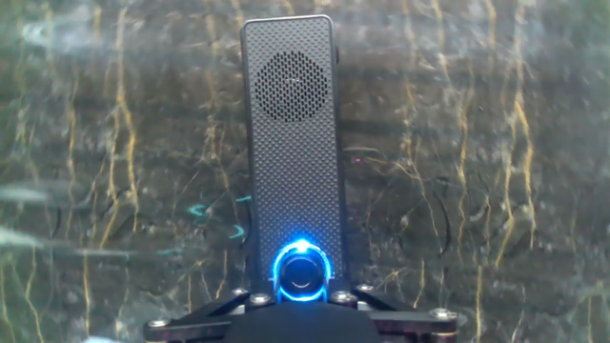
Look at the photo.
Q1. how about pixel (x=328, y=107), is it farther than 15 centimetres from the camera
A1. Yes

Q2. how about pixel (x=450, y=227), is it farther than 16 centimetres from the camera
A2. Yes

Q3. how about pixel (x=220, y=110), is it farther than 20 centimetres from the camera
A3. Yes

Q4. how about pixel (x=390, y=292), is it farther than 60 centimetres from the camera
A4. No

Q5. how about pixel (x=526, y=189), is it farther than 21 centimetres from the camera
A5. Yes

